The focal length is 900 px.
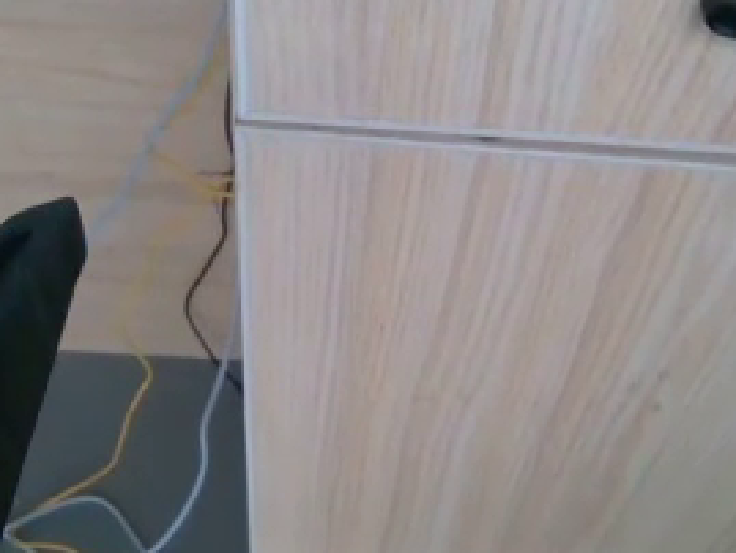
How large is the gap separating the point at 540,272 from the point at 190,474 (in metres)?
0.801

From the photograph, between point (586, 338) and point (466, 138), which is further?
point (586, 338)

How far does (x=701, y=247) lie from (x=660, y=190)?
0.126 feet

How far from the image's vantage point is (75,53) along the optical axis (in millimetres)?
875

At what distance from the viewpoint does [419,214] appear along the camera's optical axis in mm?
376

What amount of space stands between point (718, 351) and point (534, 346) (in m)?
0.085

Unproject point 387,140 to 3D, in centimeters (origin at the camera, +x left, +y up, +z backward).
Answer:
(-0.6, 5.0, -35.0)

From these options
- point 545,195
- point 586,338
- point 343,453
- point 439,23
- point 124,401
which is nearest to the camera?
point 439,23

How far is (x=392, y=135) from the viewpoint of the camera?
34.9 centimetres

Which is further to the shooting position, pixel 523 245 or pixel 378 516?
pixel 378 516

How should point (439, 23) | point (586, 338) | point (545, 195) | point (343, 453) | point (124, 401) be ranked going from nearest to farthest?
1. point (439, 23)
2. point (545, 195)
3. point (586, 338)
4. point (343, 453)
5. point (124, 401)

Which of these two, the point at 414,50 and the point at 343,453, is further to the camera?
the point at 343,453

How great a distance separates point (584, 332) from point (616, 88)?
0.133m

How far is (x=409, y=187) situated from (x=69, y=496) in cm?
85.3

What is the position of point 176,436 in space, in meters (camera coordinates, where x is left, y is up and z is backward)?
(0.240, -0.203, -1.130)

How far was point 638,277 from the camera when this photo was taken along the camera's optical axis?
39.7 centimetres

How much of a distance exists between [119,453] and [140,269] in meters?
0.226

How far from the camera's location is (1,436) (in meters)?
0.100

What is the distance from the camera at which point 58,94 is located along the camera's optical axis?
911 mm

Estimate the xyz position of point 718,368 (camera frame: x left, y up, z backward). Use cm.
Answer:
(-16.5, -4.5, -43.8)

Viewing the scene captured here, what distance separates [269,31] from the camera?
321 millimetres

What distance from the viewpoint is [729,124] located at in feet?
1.111

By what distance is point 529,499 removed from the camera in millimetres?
533
